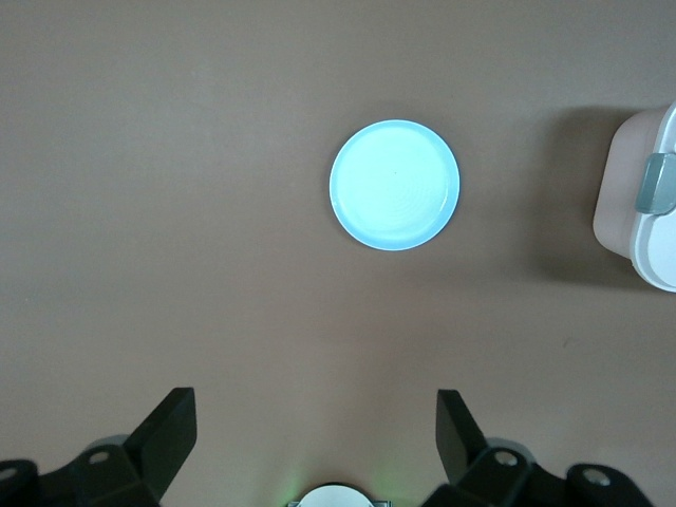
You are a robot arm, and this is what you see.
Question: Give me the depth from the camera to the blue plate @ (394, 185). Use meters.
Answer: Approximately 0.60 m.

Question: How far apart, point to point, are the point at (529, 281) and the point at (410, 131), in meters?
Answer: Approximately 0.29 m.

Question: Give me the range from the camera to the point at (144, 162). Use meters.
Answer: Approximately 0.61 m.

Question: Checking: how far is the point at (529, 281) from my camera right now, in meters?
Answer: Approximately 0.63 m.

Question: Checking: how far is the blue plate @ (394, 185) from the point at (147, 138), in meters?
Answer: Approximately 0.37 m.

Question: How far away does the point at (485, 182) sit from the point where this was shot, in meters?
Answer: Approximately 0.60 m.

